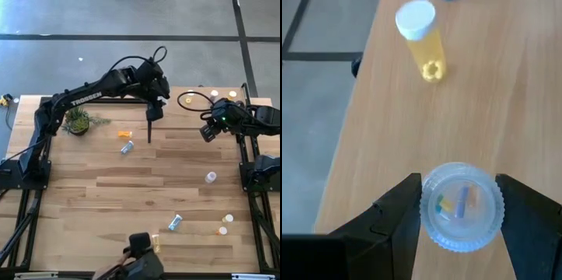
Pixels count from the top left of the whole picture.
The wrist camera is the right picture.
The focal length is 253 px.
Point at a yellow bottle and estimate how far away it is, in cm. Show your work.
Pixel: (421, 41)
Endpoints: (407, 44), (440, 38)
Size in the image = sqrt((440 - 407)**2 + (44 - 38)**2) = 34 px
Real size ~ 2.2 cm
Depth = focal length * real size / size in the image = 253 * 2.2 / 34 = 16.4 cm
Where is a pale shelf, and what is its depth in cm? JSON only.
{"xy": [524, 101], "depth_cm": 18.5}
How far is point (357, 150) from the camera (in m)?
0.20
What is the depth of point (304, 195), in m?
1.31
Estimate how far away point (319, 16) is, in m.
1.73
